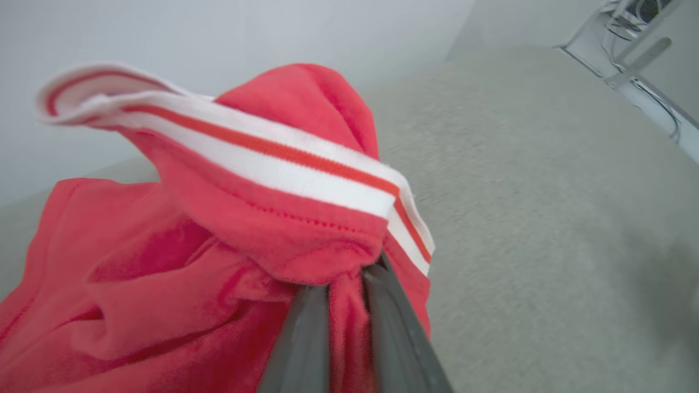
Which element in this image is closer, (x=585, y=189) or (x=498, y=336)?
(x=498, y=336)

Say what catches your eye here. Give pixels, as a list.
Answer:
- garment [246,218]

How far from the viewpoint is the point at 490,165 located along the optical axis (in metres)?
0.280

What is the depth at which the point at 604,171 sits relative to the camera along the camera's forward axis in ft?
1.000

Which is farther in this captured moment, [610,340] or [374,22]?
[374,22]

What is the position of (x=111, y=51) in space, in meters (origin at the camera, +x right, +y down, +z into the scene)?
(-0.234, -0.139, 0.257)

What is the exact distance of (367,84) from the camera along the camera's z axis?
1.621ft

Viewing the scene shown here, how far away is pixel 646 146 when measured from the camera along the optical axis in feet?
1.159

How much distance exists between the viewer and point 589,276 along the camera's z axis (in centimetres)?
23.0

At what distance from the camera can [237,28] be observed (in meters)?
0.306

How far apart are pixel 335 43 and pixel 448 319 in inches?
14.95

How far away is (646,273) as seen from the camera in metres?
0.242

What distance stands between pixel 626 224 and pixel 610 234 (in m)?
0.034

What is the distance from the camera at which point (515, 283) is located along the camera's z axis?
0.707ft

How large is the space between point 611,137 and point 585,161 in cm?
9.2

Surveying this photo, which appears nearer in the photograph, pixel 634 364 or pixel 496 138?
pixel 634 364

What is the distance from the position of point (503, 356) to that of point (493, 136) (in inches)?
8.82

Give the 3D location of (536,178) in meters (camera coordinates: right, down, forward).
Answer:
(0.199, -0.012, 0.280)
